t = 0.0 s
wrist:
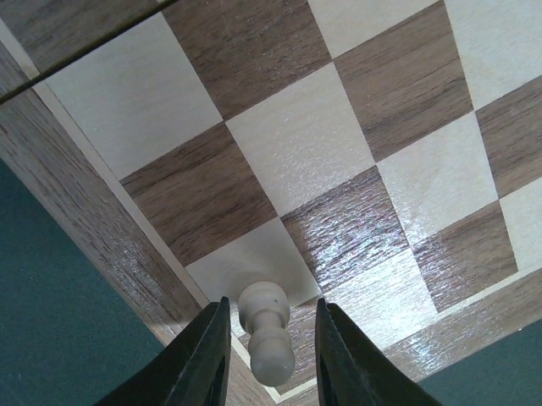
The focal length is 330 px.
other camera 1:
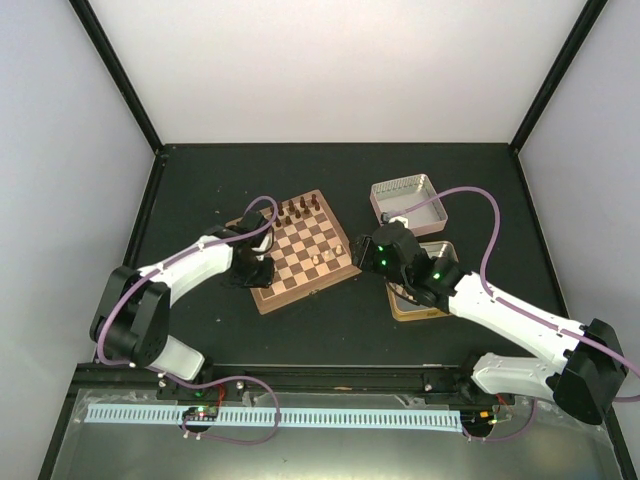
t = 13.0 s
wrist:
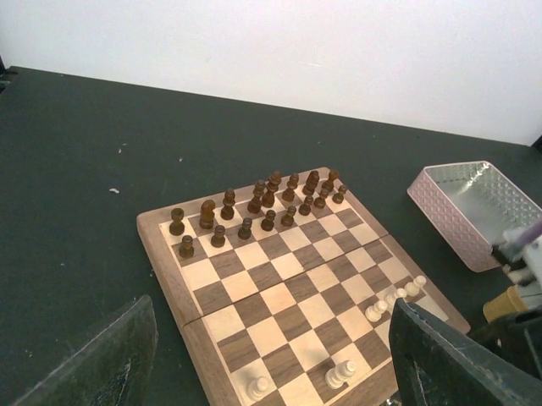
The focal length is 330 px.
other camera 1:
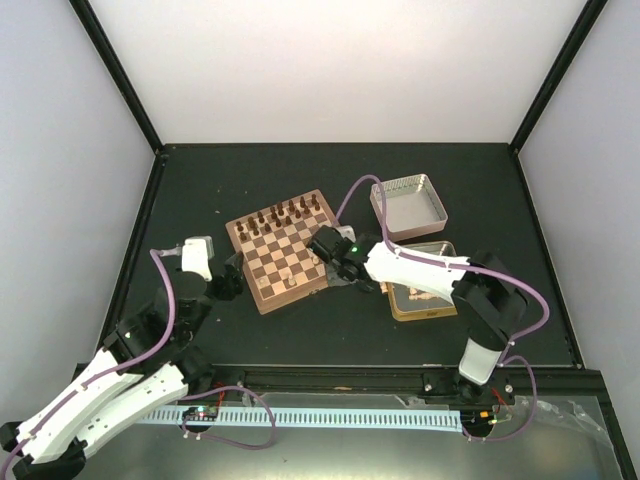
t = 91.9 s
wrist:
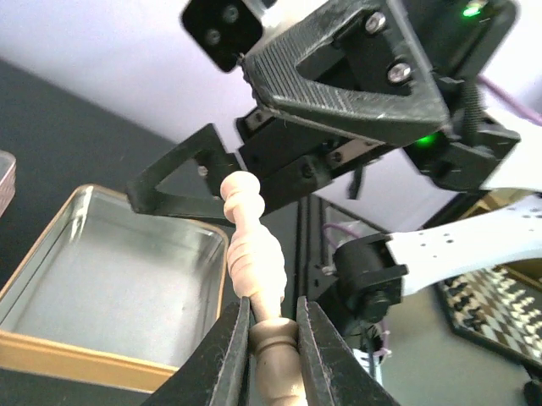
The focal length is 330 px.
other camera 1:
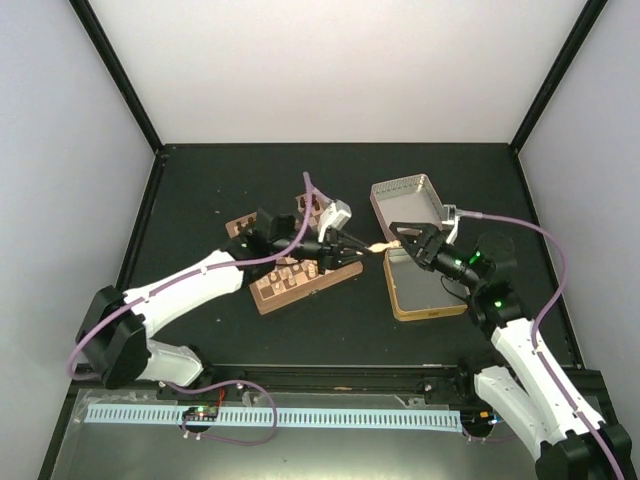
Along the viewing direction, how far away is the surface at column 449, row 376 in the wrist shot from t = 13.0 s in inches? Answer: Relative to the camera, the surface at column 449, row 376 in the wrist shot from t = 13.0 s sits at a depth of 2.5 inches.
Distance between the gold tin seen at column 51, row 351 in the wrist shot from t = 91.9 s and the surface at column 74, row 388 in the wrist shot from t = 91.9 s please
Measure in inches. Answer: Between the gold tin seen at column 51, row 351 in the wrist shot from t = 91.9 s and the surface at column 74, row 388 in the wrist shot from t = 91.9 s, the distance is 2.1 inches.
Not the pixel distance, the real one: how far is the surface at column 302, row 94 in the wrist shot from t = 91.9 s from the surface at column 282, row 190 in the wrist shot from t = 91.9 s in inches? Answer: distance from the surface at column 302, row 94 in the wrist shot from t = 91.9 s to the surface at column 282, row 190 in the wrist shot from t = 91.9 s is roughly 3.8 inches
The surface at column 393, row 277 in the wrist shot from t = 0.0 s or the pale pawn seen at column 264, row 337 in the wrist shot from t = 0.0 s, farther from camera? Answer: Of the surface at column 393, row 277 in the wrist shot from t = 0.0 s and the pale pawn seen at column 264, row 337 in the wrist shot from t = 0.0 s, the one farther from the camera is the surface at column 393, row 277 in the wrist shot from t = 0.0 s.
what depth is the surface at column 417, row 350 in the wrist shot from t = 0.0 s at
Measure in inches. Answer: The surface at column 417, row 350 in the wrist shot from t = 0.0 s lies at roughly 4.6 inches from the camera.
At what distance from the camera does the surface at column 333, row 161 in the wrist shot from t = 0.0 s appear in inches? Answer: The distance from the camera to the surface at column 333, row 161 in the wrist shot from t = 0.0 s is 3.5 inches.
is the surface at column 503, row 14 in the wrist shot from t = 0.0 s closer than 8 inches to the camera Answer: yes
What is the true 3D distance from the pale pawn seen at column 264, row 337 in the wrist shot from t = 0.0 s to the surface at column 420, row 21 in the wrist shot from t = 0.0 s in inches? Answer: Between the pale pawn seen at column 264, row 337 in the wrist shot from t = 0.0 s and the surface at column 420, row 21 in the wrist shot from t = 0.0 s, the distance is 3.4 inches.
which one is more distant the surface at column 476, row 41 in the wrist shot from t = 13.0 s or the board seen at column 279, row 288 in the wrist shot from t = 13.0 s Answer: Measured from the camera, the farther of the surface at column 476, row 41 in the wrist shot from t = 13.0 s and the board seen at column 279, row 288 in the wrist shot from t = 13.0 s is the surface at column 476, row 41 in the wrist shot from t = 13.0 s.
